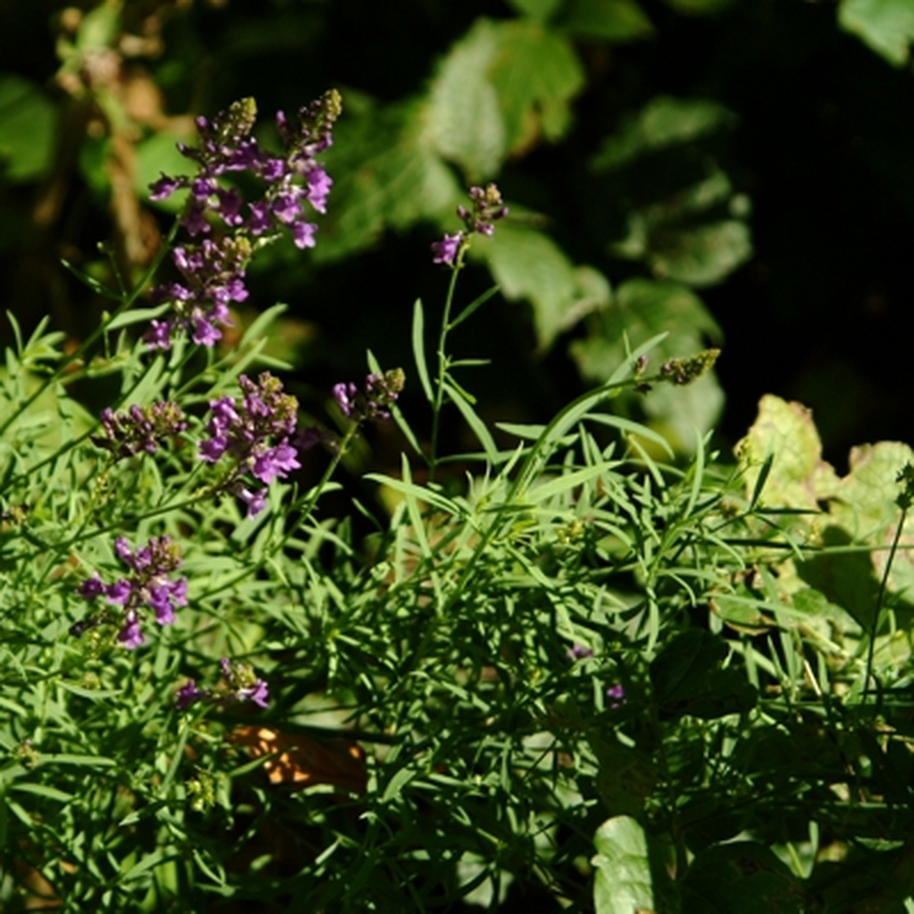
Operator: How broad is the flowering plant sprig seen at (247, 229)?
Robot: 1.7 inches
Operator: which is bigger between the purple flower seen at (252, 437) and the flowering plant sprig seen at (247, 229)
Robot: the flowering plant sprig
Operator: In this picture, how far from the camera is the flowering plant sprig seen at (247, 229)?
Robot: 22.4 inches
